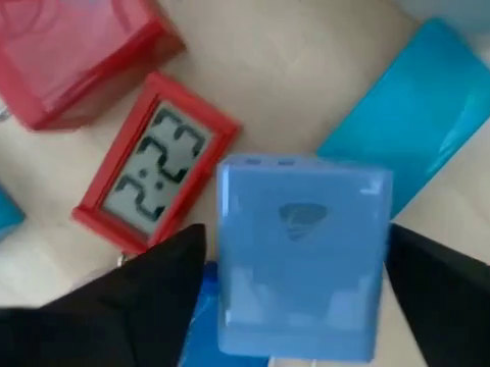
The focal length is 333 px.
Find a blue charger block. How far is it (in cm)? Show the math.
Pixel: (301, 254)
Endpoints: (220, 252), (383, 262)
Apparent span = √((383 − 220)² + (262 − 252)²) = 163 px
Real span ≈ 4.3 cm
Depth = focal length × real span / apparent span = 333 × 4.3 / 163 = 8.8 cm
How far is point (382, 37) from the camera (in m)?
0.12
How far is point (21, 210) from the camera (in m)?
0.14
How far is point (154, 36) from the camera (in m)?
0.10
